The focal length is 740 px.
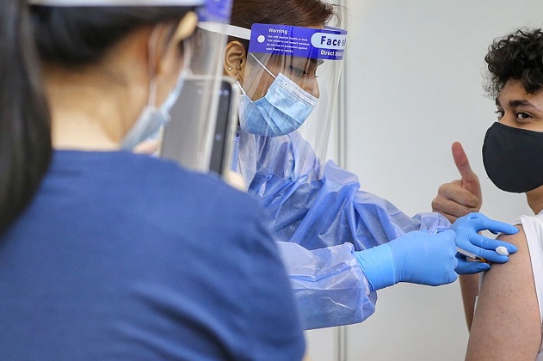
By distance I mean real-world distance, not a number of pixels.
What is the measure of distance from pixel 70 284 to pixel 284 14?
111 cm

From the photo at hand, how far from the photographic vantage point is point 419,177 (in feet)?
8.58

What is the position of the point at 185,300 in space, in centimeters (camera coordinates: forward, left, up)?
(57, 7, -9)

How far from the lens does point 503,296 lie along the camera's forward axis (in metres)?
1.37

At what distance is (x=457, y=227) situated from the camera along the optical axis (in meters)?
1.60

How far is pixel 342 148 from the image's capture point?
251 centimetres

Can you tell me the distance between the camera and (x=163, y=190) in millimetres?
586

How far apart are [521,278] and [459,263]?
0.18 m

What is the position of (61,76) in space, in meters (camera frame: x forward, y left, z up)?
(0.64, 0.18, 0.09)

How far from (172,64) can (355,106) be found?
6.10 feet

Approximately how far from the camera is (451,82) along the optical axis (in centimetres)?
263

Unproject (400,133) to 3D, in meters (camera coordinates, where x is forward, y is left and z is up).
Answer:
(2.58, -0.45, 0.16)

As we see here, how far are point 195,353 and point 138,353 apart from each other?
0.15 feet

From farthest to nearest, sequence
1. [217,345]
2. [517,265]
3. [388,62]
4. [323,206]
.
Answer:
1. [388,62]
2. [323,206]
3. [517,265]
4. [217,345]

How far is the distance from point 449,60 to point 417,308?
0.90 metres

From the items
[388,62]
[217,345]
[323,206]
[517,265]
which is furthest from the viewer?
[388,62]

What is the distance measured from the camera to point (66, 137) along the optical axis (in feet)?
2.11

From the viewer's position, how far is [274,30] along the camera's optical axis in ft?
5.03

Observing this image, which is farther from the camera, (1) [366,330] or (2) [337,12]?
(1) [366,330]

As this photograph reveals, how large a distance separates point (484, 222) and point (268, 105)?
1.74 ft

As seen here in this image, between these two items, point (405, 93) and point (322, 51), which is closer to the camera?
point (322, 51)

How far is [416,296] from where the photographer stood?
8.72 feet

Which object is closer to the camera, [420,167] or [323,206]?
[323,206]
